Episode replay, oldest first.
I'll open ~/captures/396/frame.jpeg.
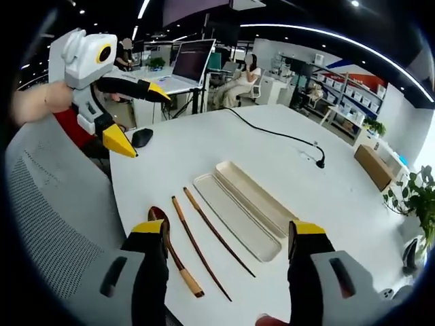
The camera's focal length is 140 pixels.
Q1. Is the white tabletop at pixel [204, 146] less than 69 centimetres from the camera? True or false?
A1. true

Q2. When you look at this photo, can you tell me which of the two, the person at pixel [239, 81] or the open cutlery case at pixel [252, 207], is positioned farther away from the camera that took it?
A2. the person

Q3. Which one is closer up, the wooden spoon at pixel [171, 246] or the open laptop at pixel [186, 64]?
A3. the wooden spoon

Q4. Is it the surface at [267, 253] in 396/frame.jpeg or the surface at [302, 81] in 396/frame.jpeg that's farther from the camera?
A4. the surface at [302, 81] in 396/frame.jpeg

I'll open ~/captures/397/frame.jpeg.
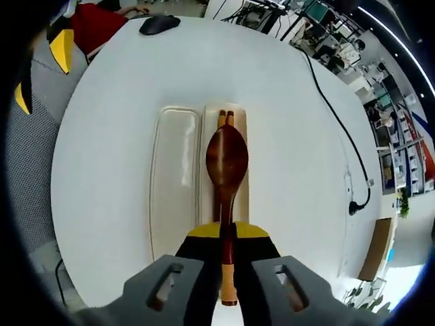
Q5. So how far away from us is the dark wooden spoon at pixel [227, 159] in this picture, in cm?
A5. 13.0 centimetres

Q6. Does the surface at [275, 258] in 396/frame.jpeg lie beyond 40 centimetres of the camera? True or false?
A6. false

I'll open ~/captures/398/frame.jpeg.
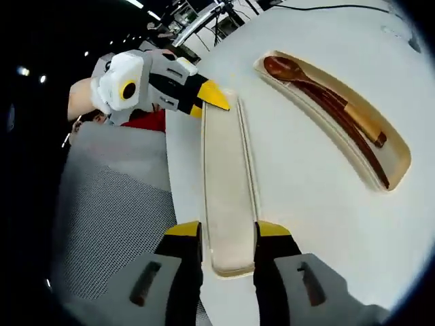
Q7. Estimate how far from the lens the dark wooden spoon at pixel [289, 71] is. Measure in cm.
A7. 14.3 centimetres

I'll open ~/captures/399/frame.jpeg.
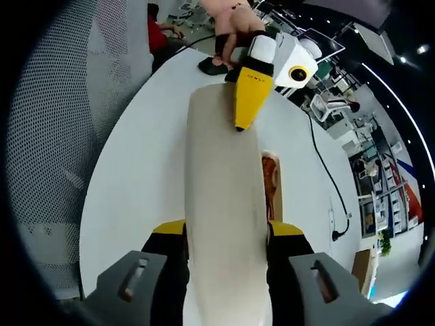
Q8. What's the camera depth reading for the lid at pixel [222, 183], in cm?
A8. 9.6 centimetres

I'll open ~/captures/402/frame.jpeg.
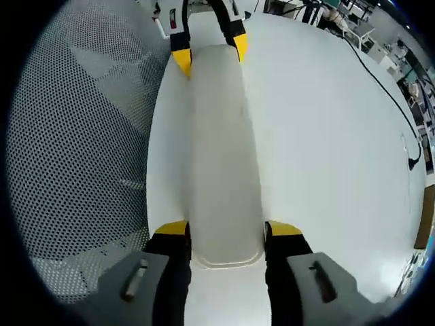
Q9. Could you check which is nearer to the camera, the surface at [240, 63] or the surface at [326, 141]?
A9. the surface at [326, 141]

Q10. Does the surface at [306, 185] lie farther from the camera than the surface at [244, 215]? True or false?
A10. true

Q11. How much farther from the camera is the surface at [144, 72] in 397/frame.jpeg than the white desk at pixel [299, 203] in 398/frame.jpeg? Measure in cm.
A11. 5.0 centimetres

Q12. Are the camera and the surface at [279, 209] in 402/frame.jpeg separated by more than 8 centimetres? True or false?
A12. true

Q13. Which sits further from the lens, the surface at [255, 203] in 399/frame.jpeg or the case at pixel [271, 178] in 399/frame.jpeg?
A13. the case at pixel [271, 178] in 399/frame.jpeg

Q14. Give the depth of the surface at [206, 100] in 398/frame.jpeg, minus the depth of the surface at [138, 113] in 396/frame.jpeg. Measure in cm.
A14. -156.7 centimetres

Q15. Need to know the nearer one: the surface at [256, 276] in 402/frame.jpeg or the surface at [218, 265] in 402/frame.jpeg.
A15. the surface at [218, 265] in 402/frame.jpeg

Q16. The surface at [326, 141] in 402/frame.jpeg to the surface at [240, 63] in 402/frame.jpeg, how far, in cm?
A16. 15.9 centimetres

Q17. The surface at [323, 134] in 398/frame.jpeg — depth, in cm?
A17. 12.0 centimetres

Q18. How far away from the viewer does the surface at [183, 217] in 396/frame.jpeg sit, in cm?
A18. 25.4 centimetres

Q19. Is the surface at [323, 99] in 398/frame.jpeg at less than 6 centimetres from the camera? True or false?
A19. false

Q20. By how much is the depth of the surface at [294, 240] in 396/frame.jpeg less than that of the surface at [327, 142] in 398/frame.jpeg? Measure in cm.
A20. 3.7 centimetres

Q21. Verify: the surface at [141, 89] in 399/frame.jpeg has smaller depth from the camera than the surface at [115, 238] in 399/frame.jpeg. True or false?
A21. false

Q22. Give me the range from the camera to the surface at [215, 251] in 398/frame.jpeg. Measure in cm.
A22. 10.4 centimetres

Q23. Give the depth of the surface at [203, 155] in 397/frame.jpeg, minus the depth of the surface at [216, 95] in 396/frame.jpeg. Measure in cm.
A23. -212.6 centimetres

